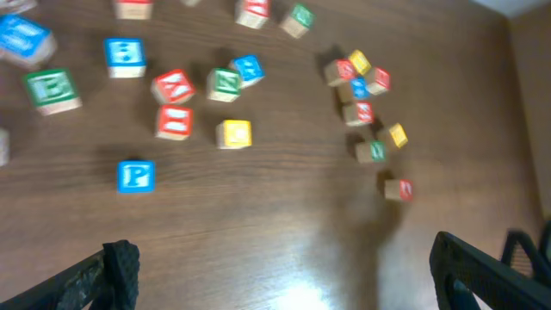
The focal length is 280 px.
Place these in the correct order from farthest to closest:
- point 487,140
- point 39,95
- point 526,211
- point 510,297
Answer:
1. point 526,211
2. point 487,140
3. point 39,95
4. point 510,297

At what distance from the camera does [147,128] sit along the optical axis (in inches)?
12.27

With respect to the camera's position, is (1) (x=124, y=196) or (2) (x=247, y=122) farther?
(2) (x=247, y=122)

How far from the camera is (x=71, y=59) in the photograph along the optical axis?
0.28 meters

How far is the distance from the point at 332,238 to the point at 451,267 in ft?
1.13

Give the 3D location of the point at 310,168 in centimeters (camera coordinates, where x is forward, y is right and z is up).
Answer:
(41.1, 5.0, -1.9)

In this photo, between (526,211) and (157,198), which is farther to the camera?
(526,211)

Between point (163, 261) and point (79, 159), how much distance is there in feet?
0.44

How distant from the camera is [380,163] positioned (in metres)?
0.48

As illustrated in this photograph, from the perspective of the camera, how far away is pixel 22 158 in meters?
0.26

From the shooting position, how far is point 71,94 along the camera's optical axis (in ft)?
0.84

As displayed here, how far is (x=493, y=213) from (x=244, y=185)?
0.62m

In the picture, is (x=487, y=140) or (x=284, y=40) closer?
(x=284, y=40)

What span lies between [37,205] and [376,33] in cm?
56.4

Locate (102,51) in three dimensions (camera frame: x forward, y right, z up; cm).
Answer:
(29.9, -18.7, 11.3)

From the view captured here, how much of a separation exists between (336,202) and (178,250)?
0.23m

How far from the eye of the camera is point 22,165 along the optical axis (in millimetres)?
256

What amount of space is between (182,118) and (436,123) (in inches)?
20.46

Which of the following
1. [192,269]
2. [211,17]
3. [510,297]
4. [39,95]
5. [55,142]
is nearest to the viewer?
[510,297]

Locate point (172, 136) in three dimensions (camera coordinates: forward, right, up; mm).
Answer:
(305, -113, 21)

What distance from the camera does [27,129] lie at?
26.0 cm

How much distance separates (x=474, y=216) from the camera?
23.81 inches

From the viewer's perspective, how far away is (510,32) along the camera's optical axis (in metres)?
0.82
